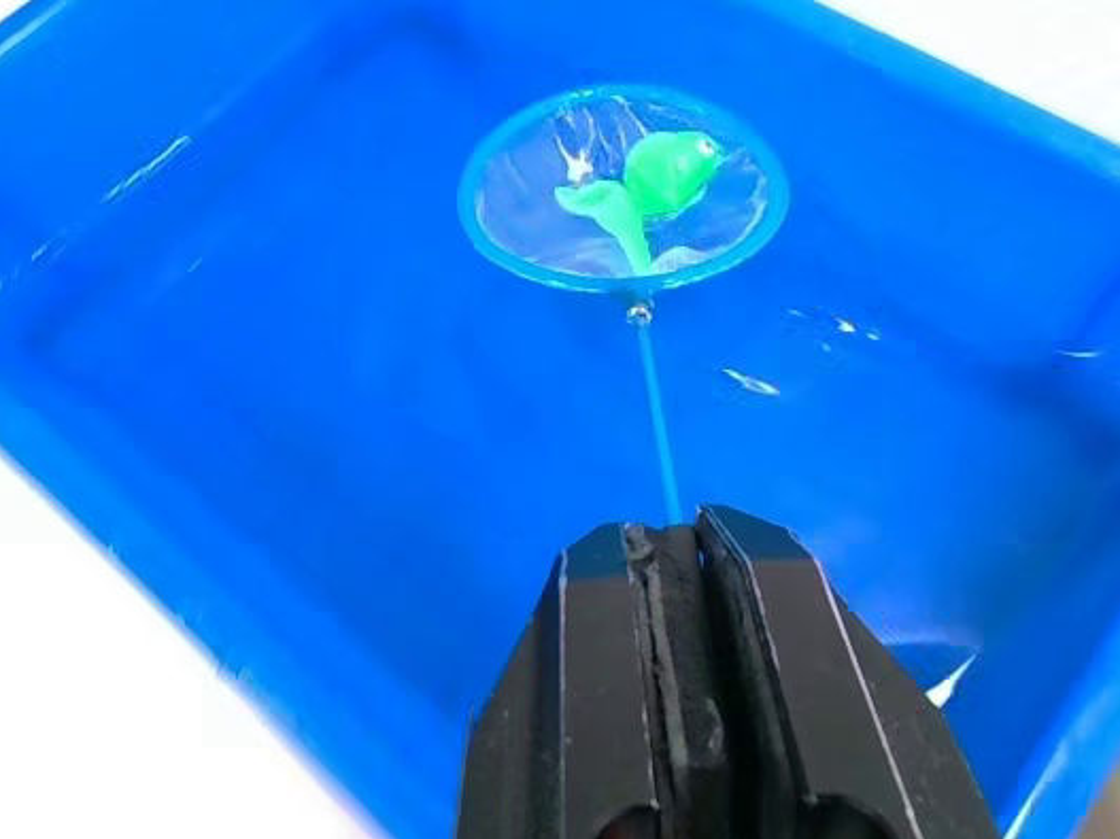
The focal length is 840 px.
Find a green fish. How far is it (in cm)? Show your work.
Pixel: (668, 164)
Edges: (604, 231), (694, 132)
Apparent size = sqrt((694 - 604)**2 + (231 - 132)**2) = 134 px
Physical size ~ 3.0 cm
Depth = focal length * physical size / apparent size = 840 * 3.0 / 134 = 18.8 cm
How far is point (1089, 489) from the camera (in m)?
0.191
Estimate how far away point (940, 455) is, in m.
0.200
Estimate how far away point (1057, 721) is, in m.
0.124
